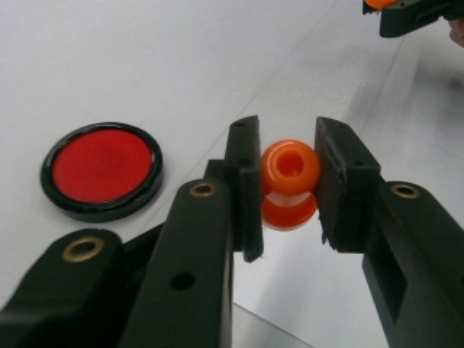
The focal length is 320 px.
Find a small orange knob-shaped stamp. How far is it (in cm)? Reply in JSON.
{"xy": [289, 160], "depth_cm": 10.1}
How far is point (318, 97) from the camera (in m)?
0.274
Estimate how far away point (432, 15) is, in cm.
20.4
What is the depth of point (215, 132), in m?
0.234
